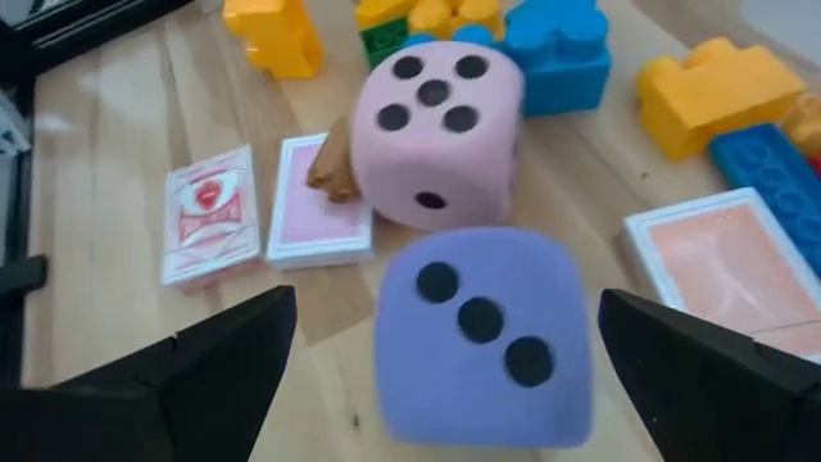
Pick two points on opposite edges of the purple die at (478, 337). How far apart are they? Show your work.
Actual span: about 7.4 cm
Opposite edges: (376, 337), (586, 337)
Apparent span = 586 - 376 = 210 px
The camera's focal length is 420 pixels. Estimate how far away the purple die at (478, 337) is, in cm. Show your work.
Distance = focal length * actual span / apparent span = 420 * 7.4 / 210 = 14.8 cm
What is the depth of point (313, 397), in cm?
22.7
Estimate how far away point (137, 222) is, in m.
0.31
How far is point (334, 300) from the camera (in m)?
0.25
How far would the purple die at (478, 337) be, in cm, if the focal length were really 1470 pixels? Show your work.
Distance = focal length * actual span / apparent span = 1470 * 7.4 / 210 = 51.8 cm
